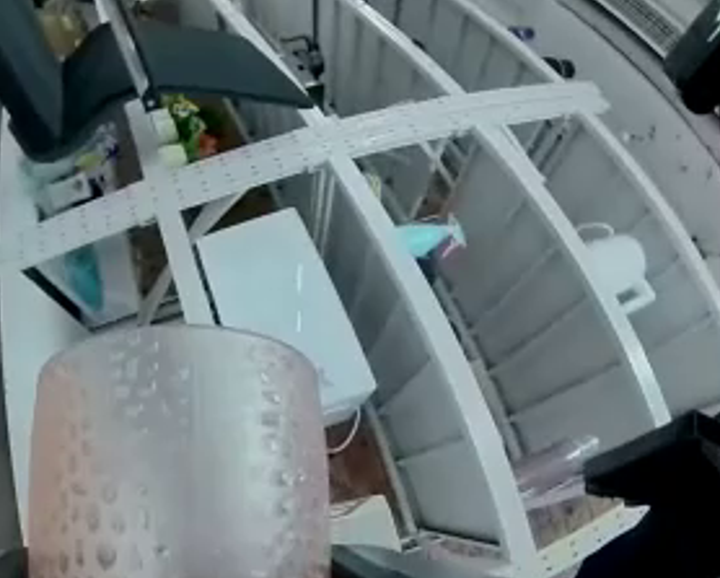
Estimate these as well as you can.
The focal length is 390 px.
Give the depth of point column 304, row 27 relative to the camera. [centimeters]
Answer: 176.4 cm.
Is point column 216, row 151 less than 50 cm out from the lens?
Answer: No.
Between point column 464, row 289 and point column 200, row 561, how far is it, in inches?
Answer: 56.1 in.
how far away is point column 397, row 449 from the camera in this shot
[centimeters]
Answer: 114.5 cm.
